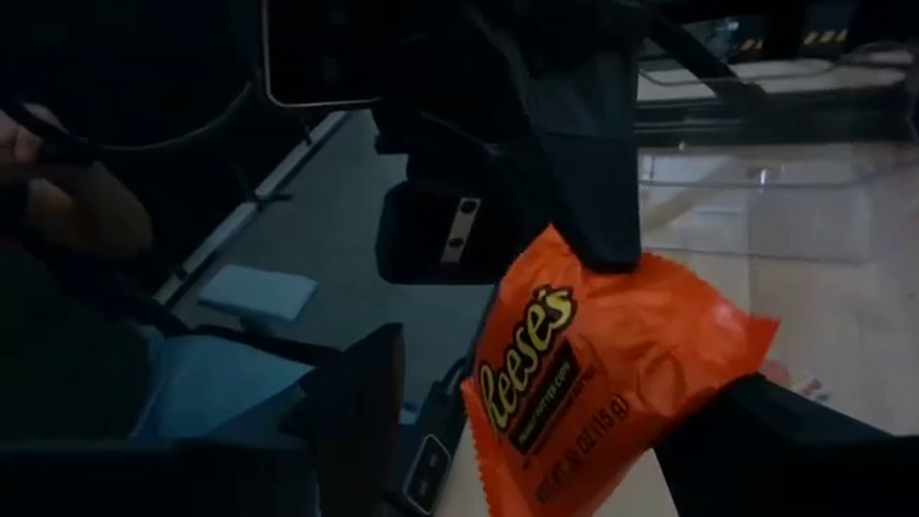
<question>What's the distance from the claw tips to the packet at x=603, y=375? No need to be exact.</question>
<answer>3 centimeters</answer>
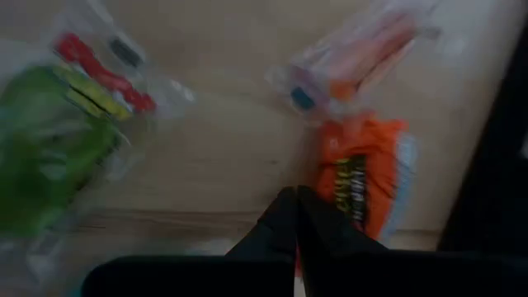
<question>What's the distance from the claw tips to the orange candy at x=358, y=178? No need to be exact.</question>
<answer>3 centimeters</answer>
